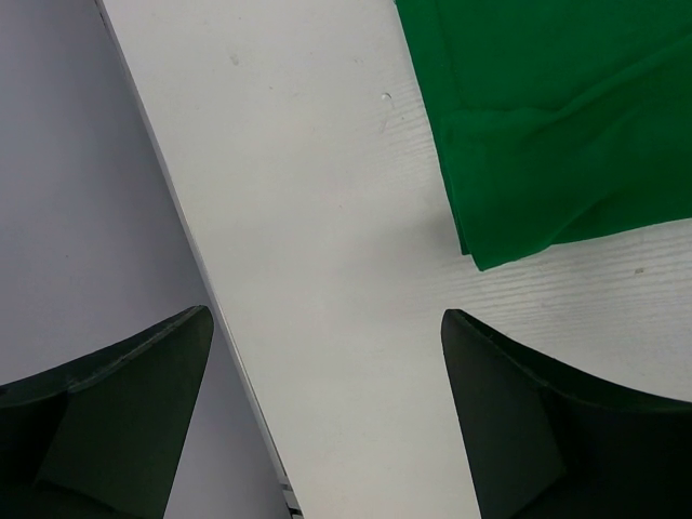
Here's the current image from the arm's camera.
What's the camera's distance to the spot at <262, 180>?
A: 17.2 cm B: 50.7 cm C: 86.9 cm D: 29.6 cm
=> D
What depth does the camera see the spot at <621, 497> at?
A: 11.3 cm B: 6.2 cm C: 3.4 cm
=> B
Is it the case that the spot at <665, 324> lies farther from the camera than the spot at <78, 270>?
A: Yes B: No
=> B
What is the distance between the camera and the spot at <333, 170>?
A: 55.9 cm B: 26.7 cm
=> B
The spot at <518, 180> closer than the spot at <436, 241>?
A: No B: Yes
=> B
I need the actual distance from the spot at <436, 241> to the spot at <518, 180>, not the on-screen one.
A: 0.7 cm B: 1.4 cm C: 5.9 cm D: 2.9 cm
=> C
What's the spatial distance between the spot at <665, 324> and the spot at <78, 270>?
A: 74.2 cm B: 143.9 cm C: 38.3 cm
=> C
